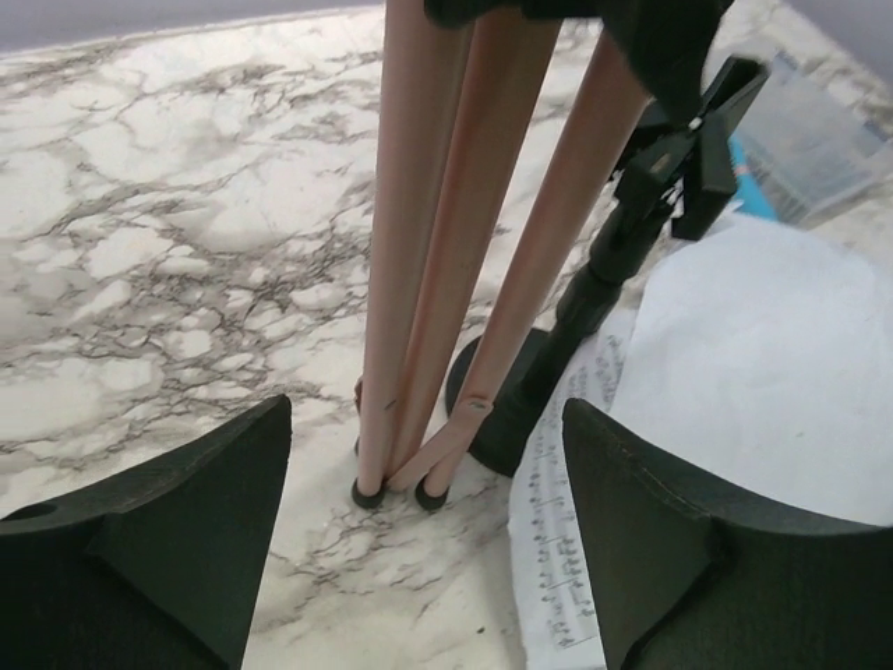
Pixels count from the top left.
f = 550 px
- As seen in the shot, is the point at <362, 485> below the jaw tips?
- yes
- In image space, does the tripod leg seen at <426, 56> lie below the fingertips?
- no
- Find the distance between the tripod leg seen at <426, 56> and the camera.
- about 100 mm
